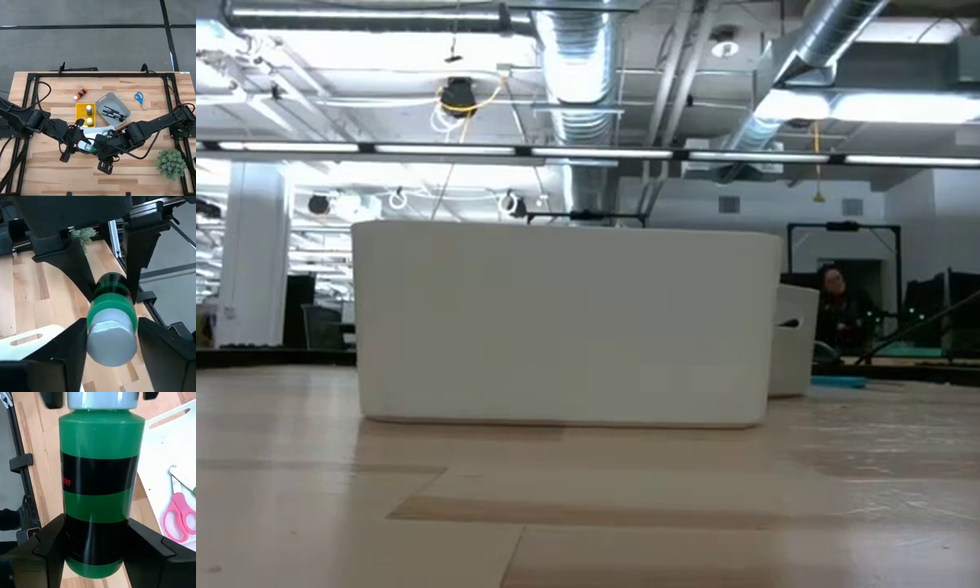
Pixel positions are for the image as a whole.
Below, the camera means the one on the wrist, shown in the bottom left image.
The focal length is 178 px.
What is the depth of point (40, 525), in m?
0.371
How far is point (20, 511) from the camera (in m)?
0.356
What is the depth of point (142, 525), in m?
0.086
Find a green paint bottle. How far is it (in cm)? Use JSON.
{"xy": [100, 473], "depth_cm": 6.5}
